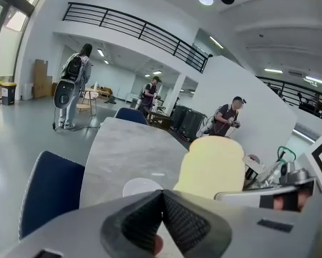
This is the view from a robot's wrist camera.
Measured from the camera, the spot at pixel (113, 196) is 27 cm away.
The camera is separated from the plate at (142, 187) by 34 cm.
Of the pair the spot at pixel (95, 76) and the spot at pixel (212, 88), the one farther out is the spot at pixel (95, 76).
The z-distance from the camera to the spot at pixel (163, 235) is 21 cm.
